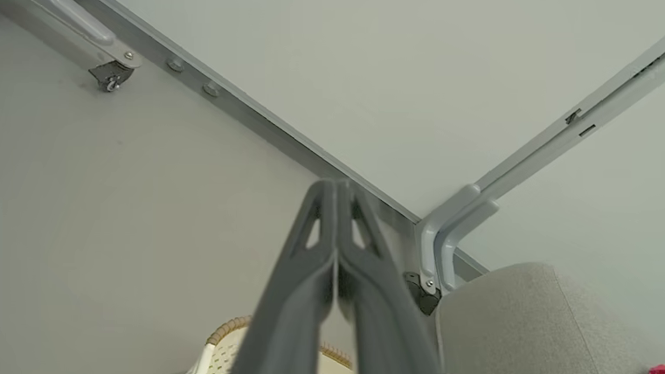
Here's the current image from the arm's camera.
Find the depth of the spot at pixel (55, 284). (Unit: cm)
about 50.9 centimetres

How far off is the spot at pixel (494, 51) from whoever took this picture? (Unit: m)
about 0.790 metres

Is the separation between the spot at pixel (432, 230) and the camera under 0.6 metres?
no

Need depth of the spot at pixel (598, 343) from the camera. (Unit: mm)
about 576 millimetres

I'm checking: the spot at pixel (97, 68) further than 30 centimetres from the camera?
yes

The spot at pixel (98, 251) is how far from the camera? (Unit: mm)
about 566 millimetres

